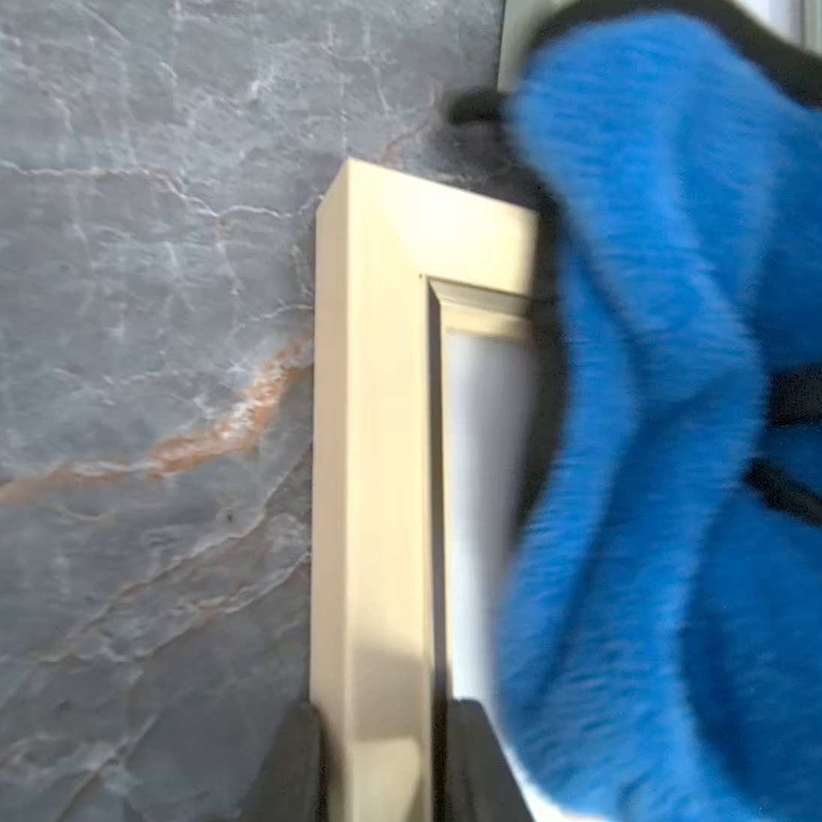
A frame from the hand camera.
> Looking at this frame, should the TCP go left to align with the blue plush cloth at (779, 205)?
1) Yes
2) No
2
> wrist camera: gripper needs up or down to point at the blue plush cloth?
1) down
2) up
2
